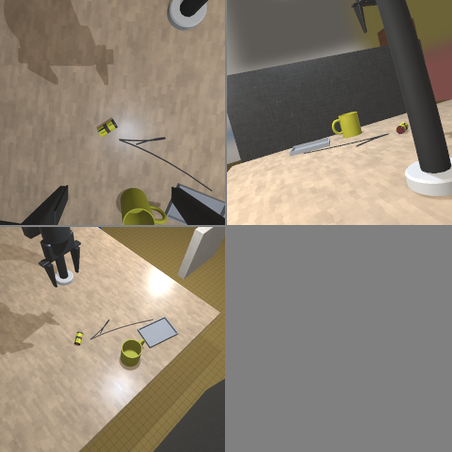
Prompt: How far is the surface at (x=28, y=148) from me, looking through this camera? Give it in cm. Roughly is fine. Just the number.
Response: 43

Prompt: Estimate depth: the mug at (x=138, y=202). Give it in cm. Roughly is fine. Just the number.
Response: 38

Prompt: What's the as-the-crow-flies distance from the mug at (x=138, y=202) to the surface at (x=195, y=135)? Give it in cm. Roughly is fine. Just the number.
Response: 23

Prompt: Taking depth into account, what's the distance between the battery at (x=107, y=128) and the surface at (x=103, y=84)? Give it in cm. Roughly is fine. Just the number.
Response: 12

Prompt: How much distance separates the camera from the surface at (x=195, y=135)? Give it in cm. Roughly is fine. Just the number.
Response: 43

Prompt: Please report the distance between the lens and the battery at (x=107, y=128). Give it in cm. Roughly is fine. Just the number.
Response: 40

Prompt: depth of the surface at (x=164, y=113)
Give it in cm. Roughly is fine. Just the number.
Response: 43

